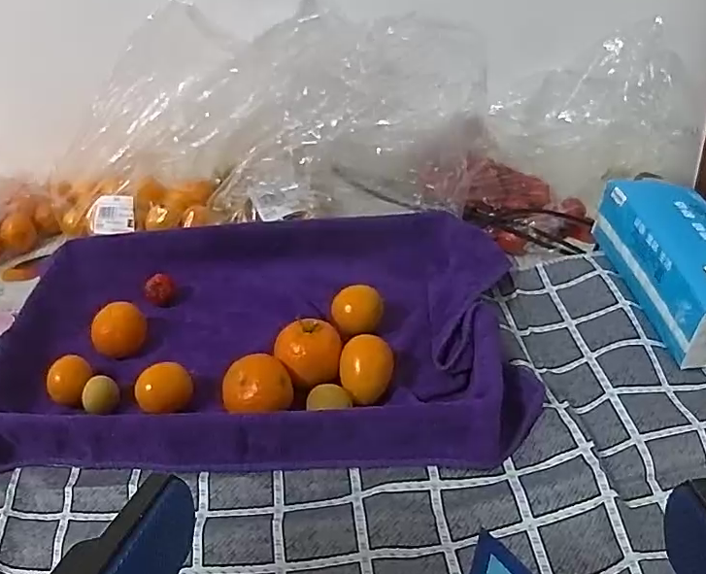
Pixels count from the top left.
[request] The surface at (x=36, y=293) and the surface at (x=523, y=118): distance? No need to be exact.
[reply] 0.45 metres
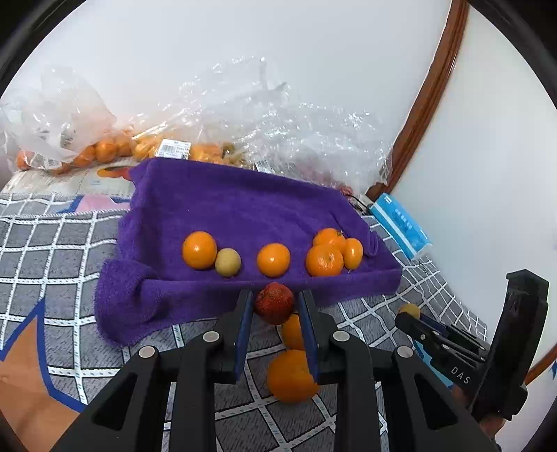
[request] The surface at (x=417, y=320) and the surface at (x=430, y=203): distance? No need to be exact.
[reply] 0.55 metres
